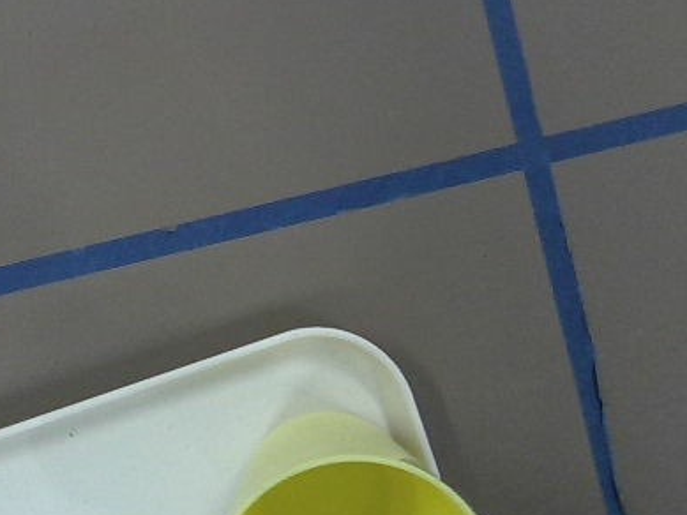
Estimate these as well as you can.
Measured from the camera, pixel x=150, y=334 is 29cm away.
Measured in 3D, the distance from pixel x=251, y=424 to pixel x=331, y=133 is 11cm.
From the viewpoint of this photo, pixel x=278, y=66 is 29cm away.
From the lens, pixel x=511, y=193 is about 30cm away.
